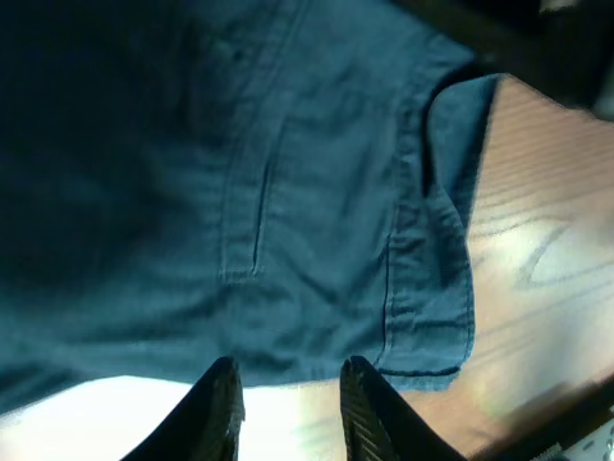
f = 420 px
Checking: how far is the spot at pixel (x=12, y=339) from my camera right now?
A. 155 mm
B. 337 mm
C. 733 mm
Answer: A. 155 mm
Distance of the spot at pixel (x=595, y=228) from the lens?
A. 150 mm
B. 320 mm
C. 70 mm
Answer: B. 320 mm
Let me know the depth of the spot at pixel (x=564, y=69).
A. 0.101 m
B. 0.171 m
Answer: A. 0.101 m
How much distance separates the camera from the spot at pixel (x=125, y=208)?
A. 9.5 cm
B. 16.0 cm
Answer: B. 16.0 cm
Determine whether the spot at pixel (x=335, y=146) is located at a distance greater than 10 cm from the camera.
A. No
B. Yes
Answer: B. Yes
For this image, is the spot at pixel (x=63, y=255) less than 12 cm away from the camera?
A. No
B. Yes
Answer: A. No
